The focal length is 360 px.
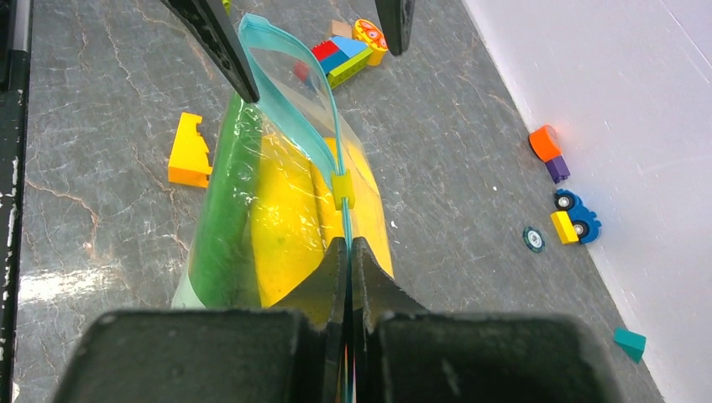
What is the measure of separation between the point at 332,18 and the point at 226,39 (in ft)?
1.689

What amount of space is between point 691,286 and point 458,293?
0.343 m

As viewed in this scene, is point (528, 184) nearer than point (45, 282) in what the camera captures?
No

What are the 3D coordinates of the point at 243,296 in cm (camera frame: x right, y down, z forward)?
(-5.4, 4.6, 17.6)

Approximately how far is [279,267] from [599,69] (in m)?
0.643

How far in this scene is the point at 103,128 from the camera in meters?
0.350

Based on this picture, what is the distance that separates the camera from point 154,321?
34 mm

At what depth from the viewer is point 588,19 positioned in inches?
23.00

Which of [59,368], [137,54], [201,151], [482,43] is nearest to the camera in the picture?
[59,368]

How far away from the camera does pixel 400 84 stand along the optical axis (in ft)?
1.853

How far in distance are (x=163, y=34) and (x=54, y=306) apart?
12.43 inches

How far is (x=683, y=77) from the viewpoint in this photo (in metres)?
0.489

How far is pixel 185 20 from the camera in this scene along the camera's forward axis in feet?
0.336

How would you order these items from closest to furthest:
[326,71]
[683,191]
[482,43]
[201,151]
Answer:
[201,151], [326,71], [683,191], [482,43]

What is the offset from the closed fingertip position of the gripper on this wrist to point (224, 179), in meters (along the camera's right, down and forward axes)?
(-0.059, -0.028, 0.021)

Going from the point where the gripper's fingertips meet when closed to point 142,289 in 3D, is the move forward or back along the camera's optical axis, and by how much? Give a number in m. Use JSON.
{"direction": "forward", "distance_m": 0.156}

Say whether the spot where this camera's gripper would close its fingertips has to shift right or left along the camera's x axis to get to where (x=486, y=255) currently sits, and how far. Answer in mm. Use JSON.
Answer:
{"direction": "right", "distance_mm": 178}

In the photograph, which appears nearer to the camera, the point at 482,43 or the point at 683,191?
the point at 683,191

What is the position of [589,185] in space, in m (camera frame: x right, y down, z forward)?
(0.396, -0.030, 0.605)

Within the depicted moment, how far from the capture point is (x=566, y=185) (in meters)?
0.630

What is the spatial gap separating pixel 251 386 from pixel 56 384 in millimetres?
328

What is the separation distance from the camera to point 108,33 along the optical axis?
0.396 metres

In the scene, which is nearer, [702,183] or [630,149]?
[702,183]

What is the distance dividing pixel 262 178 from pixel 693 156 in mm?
595

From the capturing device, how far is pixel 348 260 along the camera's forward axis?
4.55 inches

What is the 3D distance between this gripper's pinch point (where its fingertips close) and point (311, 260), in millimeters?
22

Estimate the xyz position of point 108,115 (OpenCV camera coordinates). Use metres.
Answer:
(-0.244, -0.087, 0.357)
